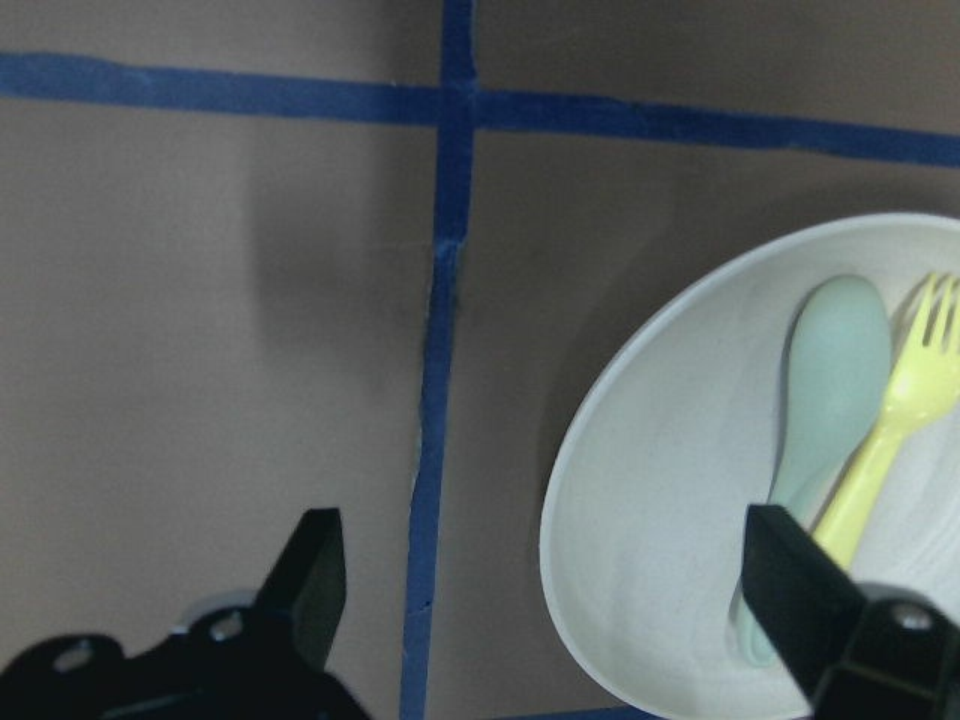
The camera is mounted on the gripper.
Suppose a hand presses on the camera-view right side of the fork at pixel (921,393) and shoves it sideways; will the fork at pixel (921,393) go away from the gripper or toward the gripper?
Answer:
Toward the gripper
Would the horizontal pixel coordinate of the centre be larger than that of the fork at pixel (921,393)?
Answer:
No
